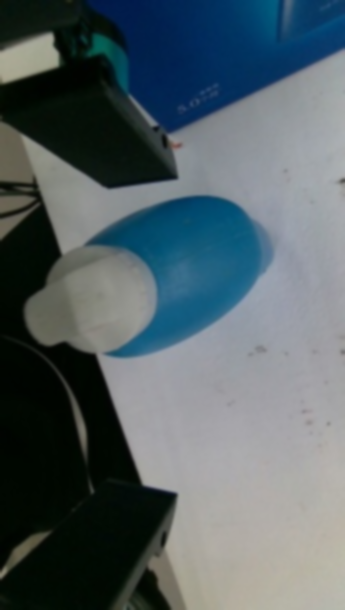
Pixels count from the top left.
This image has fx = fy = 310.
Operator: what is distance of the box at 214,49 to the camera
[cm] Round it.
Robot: about 18 centimetres
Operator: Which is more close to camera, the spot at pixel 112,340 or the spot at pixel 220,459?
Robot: the spot at pixel 112,340
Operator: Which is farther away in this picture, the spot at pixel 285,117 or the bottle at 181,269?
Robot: the spot at pixel 285,117
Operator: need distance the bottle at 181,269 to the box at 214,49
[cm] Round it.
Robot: about 15 centimetres
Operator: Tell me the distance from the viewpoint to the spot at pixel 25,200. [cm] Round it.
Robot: about 33 centimetres
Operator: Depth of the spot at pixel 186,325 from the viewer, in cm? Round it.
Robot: about 11 centimetres
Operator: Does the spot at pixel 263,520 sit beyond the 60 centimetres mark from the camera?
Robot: nope
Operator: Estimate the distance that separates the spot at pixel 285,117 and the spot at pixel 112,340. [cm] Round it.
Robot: about 23 centimetres
